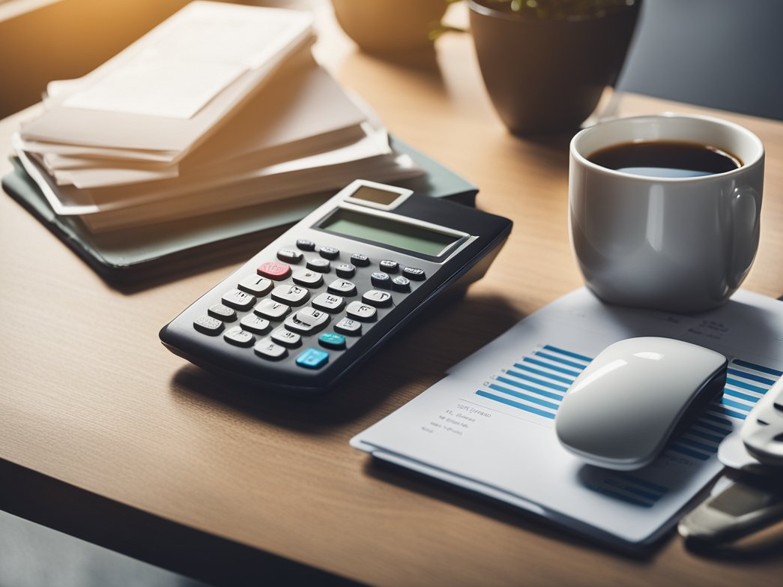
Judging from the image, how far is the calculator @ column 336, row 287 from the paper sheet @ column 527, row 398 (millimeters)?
101
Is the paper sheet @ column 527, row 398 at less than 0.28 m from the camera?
No
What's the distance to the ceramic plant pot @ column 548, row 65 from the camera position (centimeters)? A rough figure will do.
82
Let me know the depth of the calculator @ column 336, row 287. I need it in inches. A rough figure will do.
24
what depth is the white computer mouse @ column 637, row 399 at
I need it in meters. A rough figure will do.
0.53
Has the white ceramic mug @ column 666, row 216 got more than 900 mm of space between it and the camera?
No
